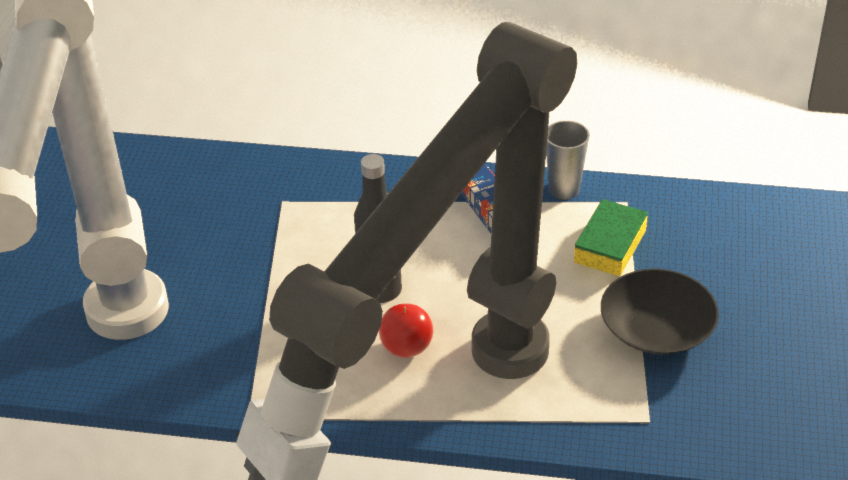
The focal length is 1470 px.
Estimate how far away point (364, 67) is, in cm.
346.4
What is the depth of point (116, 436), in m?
2.655
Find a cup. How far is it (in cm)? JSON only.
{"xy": [566, 157], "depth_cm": 212.9}
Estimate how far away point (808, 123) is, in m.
3.267
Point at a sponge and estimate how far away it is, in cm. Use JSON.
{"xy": [610, 237], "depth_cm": 207.5}
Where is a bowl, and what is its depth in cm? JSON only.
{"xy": [659, 311], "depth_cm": 201.0}
